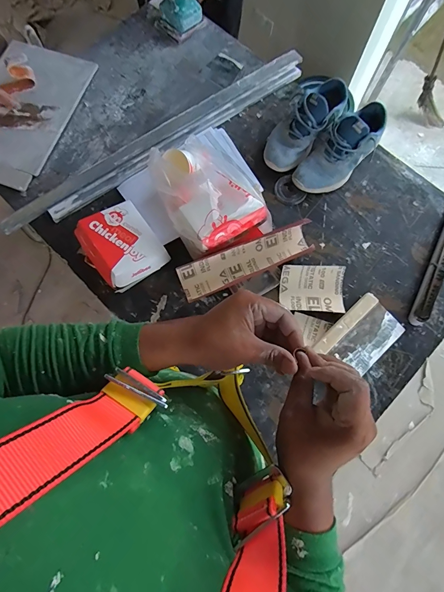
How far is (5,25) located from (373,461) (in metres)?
2.801

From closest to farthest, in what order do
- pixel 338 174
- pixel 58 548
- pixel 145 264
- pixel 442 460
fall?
1. pixel 58 548
2. pixel 145 264
3. pixel 338 174
4. pixel 442 460

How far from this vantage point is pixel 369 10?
121.6 centimetres

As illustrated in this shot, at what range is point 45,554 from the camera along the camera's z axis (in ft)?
0.596

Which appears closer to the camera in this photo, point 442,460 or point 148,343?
point 148,343

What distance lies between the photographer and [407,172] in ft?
2.678

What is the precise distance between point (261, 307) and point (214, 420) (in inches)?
5.73

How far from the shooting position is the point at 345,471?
4.440 ft

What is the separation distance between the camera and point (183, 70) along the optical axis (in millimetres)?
890

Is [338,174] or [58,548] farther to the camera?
[338,174]

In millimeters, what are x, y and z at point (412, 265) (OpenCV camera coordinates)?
(448, -71, 759)

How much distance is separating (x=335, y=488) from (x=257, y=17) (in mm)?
2173

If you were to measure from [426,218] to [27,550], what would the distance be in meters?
0.918

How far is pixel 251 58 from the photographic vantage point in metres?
0.907

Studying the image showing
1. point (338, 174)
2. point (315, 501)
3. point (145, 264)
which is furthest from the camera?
point (338, 174)

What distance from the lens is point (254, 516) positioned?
292 mm

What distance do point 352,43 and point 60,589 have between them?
1.778m

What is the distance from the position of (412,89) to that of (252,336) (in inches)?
91.10

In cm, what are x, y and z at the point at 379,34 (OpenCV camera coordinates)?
(64.1, -106.6, 131.7)

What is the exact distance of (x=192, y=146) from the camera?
739mm

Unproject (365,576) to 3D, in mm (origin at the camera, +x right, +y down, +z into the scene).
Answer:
(551, 1080, 1245)

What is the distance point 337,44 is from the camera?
1388 mm
